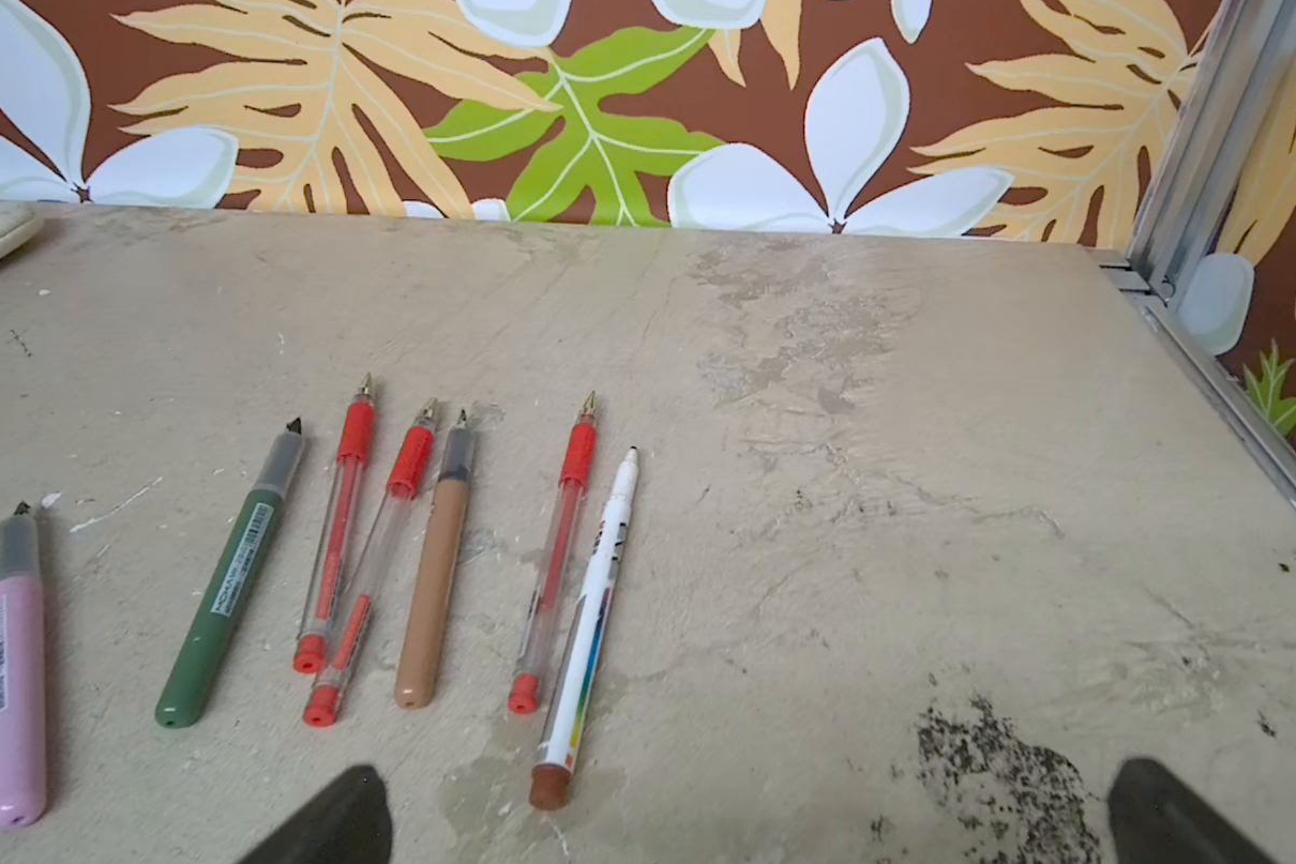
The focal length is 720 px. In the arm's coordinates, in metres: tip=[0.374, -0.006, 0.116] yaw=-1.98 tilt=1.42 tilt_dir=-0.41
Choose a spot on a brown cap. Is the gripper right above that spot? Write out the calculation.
Brown cap: pixel (549, 779)
Going straight down, the gripper lands: below the image
Gap right in the image ≈ -0.048 m
Gap up in the image ≈ 0.052 m
Image right, in the arm's axes = (cos(yaw), sin(yaw)) = (cos(-1.98), sin(-1.98)) = (-0.398, -0.917)
Image up, in the arm's axes = (-sin(yaw), cos(yaw)) = (0.917, -0.398)
Move = gap right · image right + gap up · image up = -0.048 · (-0.398, -0.917) + 0.052 · (0.917, -0.398) = (0.067, 0.023) m
Target = tip + move = (0.374, -0.006) + (0.067, 0.023) = (0.441, 0.017) m
Distance to move = √(0.067² + 0.023²) = 0.071 m
Lined up (within 0.02 m)? 0.071 ≥ 0.02, so no
